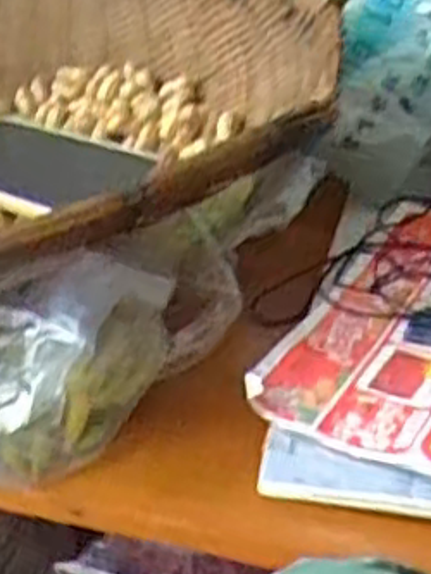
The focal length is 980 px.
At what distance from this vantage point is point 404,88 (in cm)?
78.6

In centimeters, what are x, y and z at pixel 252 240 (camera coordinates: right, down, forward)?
(2.7, -3.4, 74.7)

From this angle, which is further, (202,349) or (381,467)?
(202,349)

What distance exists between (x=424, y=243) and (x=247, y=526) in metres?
0.28

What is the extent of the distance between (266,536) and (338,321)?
0.561 ft

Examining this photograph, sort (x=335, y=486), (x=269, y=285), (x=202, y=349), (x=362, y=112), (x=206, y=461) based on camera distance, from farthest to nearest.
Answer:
1. (x=362, y=112)
2. (x=269, y=285)
3. (x=202, y=349)
4. (x=206, y=461)
5. (x=335, y=486)

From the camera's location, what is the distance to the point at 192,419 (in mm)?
601

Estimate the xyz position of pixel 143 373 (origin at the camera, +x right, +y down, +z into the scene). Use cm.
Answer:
(-4.4, 5.4, 60.8)

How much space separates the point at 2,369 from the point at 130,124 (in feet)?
0.93

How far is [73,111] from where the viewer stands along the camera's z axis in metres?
0.79

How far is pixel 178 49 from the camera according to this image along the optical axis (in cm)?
82.1

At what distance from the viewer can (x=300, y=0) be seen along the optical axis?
0.71m

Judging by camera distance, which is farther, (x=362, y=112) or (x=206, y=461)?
(x=362, y=112)

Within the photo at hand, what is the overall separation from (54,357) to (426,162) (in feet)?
1.44

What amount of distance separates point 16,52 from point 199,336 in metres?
0.34

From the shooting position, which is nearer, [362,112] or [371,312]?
[371,312]

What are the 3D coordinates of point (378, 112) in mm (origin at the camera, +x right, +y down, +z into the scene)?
(124, -132, 796)

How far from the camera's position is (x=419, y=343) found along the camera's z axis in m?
0.61

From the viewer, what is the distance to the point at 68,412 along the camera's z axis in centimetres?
56.4

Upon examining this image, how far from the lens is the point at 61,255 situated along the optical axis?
0.58 m

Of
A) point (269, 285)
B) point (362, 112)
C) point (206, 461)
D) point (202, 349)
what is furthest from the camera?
point (362, 112)

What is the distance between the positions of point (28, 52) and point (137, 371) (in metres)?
0.36

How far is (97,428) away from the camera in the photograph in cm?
57.6
